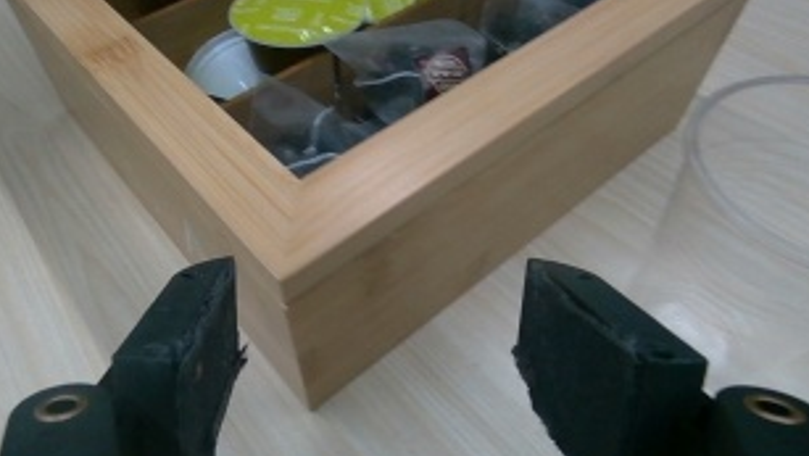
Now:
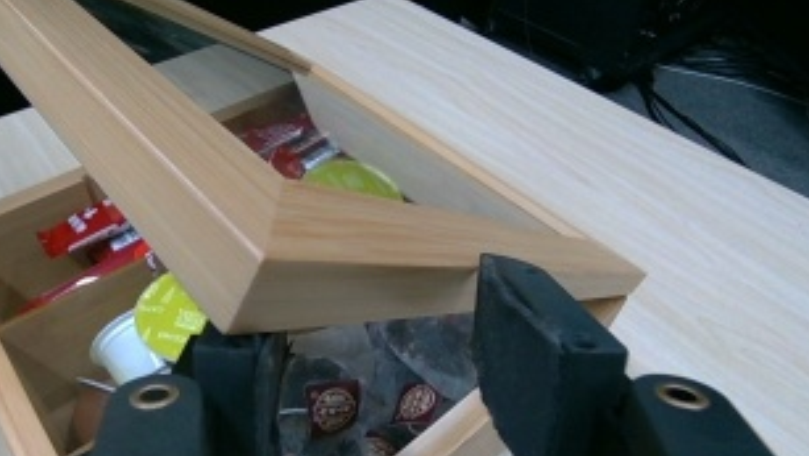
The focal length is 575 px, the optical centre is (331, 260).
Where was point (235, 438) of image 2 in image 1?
on the gripper
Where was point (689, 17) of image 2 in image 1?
out of view
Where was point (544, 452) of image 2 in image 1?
on the gripper
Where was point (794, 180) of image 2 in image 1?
out of view
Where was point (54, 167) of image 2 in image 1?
out of view
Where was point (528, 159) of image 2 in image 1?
out of view
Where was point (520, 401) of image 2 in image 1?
on the gripper
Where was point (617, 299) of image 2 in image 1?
out of view
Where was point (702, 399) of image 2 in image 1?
on the gripper
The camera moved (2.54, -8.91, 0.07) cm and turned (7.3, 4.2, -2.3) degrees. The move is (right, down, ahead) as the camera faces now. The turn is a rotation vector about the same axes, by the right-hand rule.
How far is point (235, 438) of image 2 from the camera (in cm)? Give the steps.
Same point in image 1: it moves with the camera, so can't triangulate
Depth by eye: about 7.5 cm
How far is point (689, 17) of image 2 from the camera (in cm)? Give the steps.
Same point in image 1: out of view, so can't triangulate
Depth by eye: about 175.5 cm
